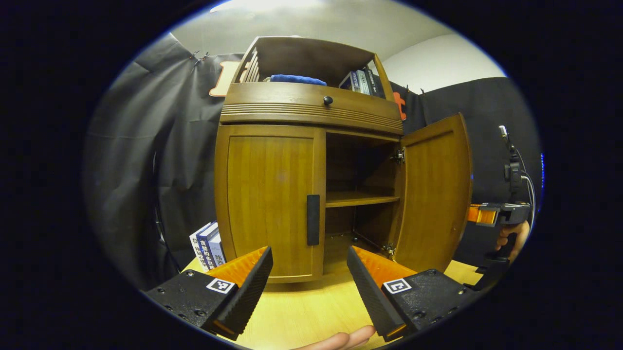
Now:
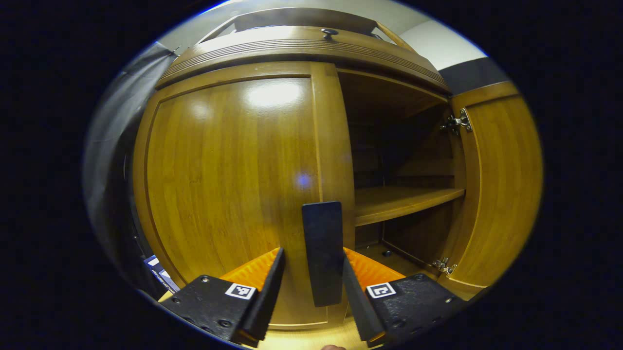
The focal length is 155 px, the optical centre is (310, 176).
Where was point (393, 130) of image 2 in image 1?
[365, 153]
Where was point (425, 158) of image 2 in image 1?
[380, 175]
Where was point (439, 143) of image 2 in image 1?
[389, 167]
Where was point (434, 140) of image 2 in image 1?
[387, 164]
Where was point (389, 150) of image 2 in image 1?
[361, 167]
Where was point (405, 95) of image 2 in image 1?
[368, 139]
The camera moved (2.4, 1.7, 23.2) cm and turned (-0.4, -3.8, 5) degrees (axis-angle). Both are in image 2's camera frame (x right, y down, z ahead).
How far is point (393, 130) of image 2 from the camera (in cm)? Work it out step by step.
In image 1: (365, 153)
Lens distortion: too large to triangulate
Depth by eye ≈ 41.5 cm
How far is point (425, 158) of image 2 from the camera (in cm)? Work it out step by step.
In image 1: (380, 175)
Lens distortion: too large to triangulate
Depth by eye ≈ 30.4 cm
